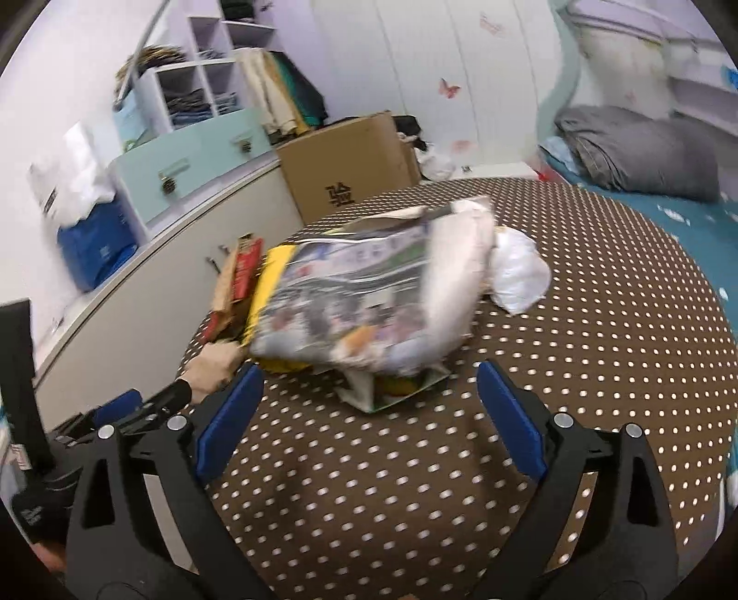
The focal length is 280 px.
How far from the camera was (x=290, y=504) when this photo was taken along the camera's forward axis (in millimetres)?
116

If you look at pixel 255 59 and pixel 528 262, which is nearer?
pixel 528 262

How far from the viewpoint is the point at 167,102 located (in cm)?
65.8

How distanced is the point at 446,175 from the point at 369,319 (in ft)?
4.784

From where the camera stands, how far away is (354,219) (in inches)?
16.23

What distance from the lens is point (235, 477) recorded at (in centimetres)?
13.3

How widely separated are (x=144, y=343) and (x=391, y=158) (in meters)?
1.045

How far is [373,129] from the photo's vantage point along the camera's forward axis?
91.5 centimetres

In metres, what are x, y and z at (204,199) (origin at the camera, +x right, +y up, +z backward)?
(-0.588, 0.314, -0.856)

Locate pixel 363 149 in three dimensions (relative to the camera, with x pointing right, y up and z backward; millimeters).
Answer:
(-20, 510, -969)

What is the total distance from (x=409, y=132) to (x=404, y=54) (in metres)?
0.495

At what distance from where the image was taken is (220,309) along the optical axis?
0.683ft

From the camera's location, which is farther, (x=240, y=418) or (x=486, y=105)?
(x=486, y=105)

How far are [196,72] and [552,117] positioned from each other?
176.1 centimetres

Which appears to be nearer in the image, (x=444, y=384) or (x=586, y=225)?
(x=444, y=384)

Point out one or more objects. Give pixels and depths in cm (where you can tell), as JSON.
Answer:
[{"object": "small printed box", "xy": [397, 393], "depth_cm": 15.7}, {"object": "yellow bag", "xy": [270, 286]}, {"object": "white crumpled bag", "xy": [519, 275], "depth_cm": 18.4}, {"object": "newspaper", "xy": [365, 305], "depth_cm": 13.5}]

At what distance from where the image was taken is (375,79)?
1306 millimetres

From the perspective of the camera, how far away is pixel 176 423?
0.063 meters
